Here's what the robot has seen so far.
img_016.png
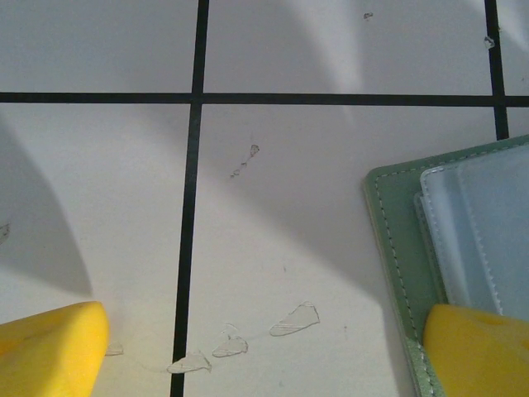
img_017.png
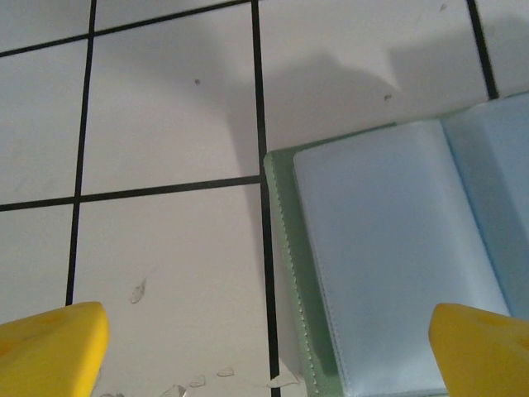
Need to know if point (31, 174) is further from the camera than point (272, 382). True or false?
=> true
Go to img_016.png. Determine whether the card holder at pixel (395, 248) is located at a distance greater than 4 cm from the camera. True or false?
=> true
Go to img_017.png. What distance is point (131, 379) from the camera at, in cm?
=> approx. 14.3 cm
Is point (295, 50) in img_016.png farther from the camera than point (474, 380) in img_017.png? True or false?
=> true
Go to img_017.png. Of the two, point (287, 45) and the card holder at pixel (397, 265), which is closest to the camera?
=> the card holder at pixel (397, 265)
